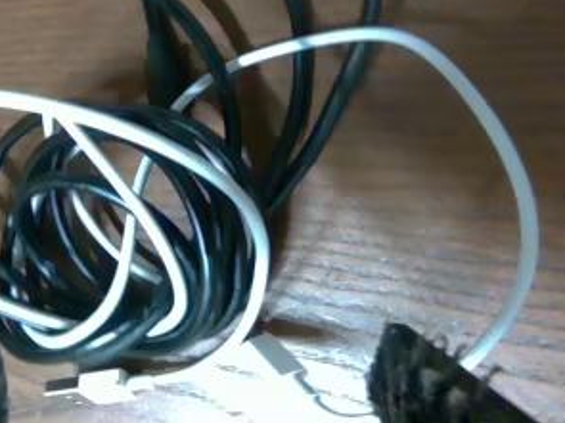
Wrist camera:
Q: Estimate depth: the surface at x=238, y=136. Use inches. Round it.
A: ~6 inches
Q: Please report the distance between the lens and the surface at x=384, y=295. Use inches. Round it.
A: ~7 inches
Q: Give me the depth of the surface at x=284, y=347. Use inches. Round it.
A: ~7 inches
Q: how far apart the surface at x=238, y=136 and the surface at x=376, y=261
Use inches. Round it.
A: ~2 inches
Q: camera to the surface at x=424, y=33 distance pls
Use inches. Round it.
A: ~6 inches
